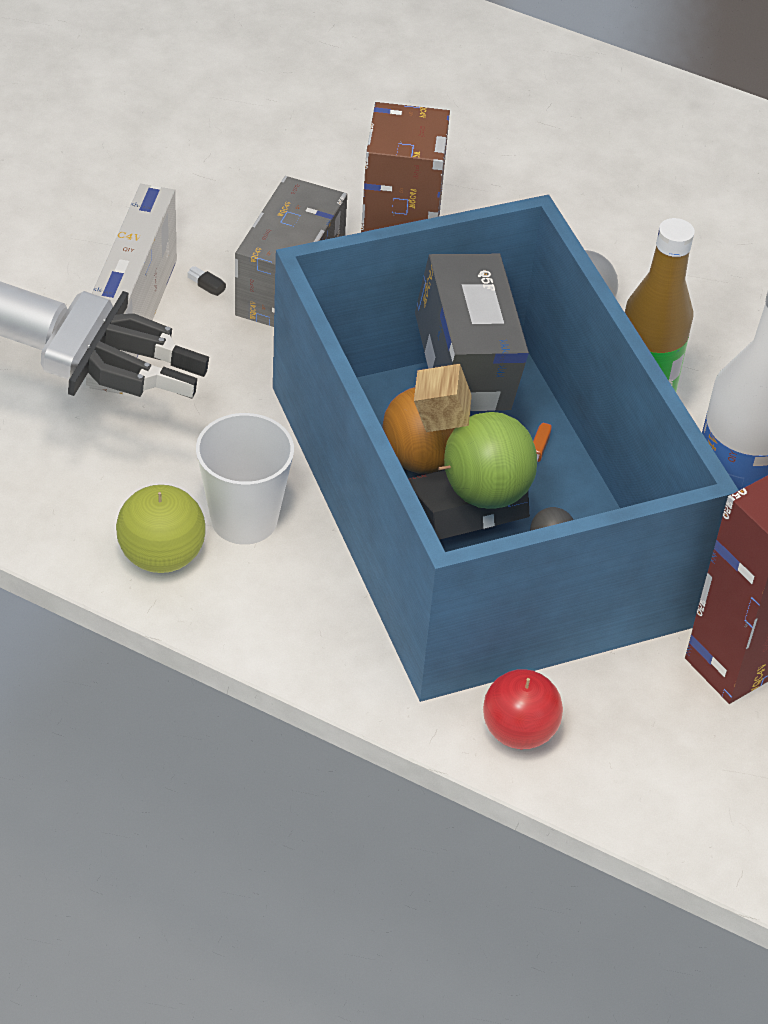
[request] Distance of the box at (473,325) from the lens?
[reply] 179 cm.
[request] Does the camera see the point at (483,851) from a shorter distance than the cup at (244,460)?
[reply] No.
[request] From this vantage point, how far off is the point at (435,545)?
[reply] 160 cm.
[request] Is the plug at (542,439) less than 400 cm from the camera?
[reply] Yes.
[request] Please verify whether the lens is less than 400 cm from the point at (235,808).
[reply] Yes.
